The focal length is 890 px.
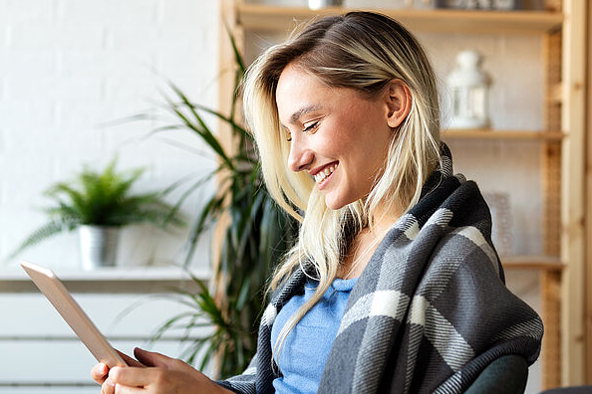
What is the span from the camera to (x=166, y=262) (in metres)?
2.93

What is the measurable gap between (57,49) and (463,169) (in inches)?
54.2

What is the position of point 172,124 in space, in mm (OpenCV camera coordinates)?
(-395, -236, 2919)

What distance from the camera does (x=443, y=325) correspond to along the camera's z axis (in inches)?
39.3

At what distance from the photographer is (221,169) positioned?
2377mm

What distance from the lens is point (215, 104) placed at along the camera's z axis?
2.88 metres

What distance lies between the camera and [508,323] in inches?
39.5

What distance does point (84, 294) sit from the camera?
264 cm

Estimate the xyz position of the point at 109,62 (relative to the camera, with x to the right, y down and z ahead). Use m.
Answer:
(-0.60, -0.44, 2.92)

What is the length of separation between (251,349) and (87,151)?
97 cm

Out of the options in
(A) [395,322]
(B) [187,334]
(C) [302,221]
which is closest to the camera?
(A) [395,322]

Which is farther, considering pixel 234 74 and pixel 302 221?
pixel 234 74

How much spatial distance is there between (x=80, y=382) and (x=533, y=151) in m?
1.59

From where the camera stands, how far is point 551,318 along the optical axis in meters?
2.87

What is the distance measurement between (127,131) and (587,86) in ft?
4.80

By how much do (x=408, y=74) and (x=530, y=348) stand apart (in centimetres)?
46

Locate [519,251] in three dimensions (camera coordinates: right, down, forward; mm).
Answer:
(746, 181, 2923)

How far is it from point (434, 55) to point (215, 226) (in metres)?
0.91

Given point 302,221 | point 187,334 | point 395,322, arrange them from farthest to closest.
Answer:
1. point 187,334
2. point 302,221
3. point 395,322

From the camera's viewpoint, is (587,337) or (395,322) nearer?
(395,322)

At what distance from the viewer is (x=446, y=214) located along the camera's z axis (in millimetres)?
1105

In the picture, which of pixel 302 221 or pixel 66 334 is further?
pixel 66 334

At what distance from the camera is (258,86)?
147 centimetres
